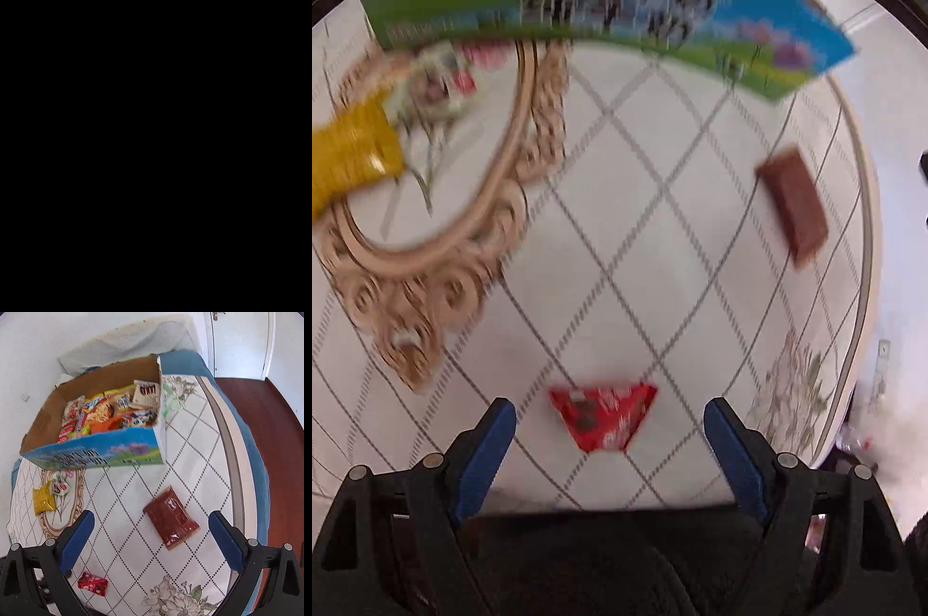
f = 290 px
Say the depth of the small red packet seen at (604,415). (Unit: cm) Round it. Approximately 18 centimeters.
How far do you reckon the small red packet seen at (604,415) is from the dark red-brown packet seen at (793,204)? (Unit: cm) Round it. Best guess: 22 centimeters.
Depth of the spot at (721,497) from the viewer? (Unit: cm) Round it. About 23 centimeters.
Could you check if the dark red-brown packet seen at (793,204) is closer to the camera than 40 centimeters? Yes
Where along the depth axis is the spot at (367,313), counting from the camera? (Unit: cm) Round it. It's roughly 14 centimeters from the lens.
